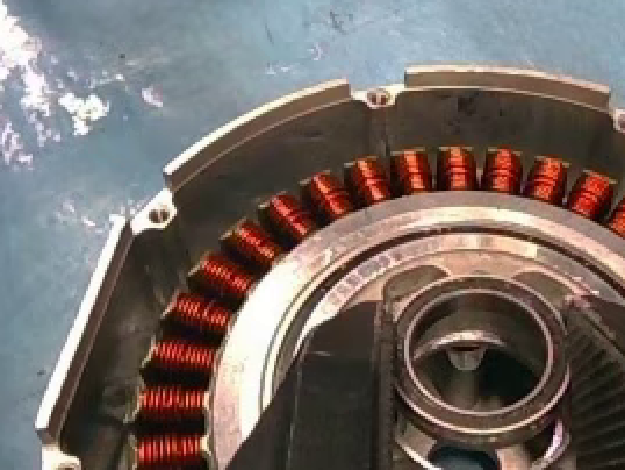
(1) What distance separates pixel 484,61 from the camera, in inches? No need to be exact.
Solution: 7
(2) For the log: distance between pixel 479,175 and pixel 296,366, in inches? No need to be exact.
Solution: 2
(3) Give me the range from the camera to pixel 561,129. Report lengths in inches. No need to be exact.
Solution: 5
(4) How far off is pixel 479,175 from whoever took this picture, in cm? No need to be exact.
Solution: 13
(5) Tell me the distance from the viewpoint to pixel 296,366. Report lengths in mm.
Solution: 85
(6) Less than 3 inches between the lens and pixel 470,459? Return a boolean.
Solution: False
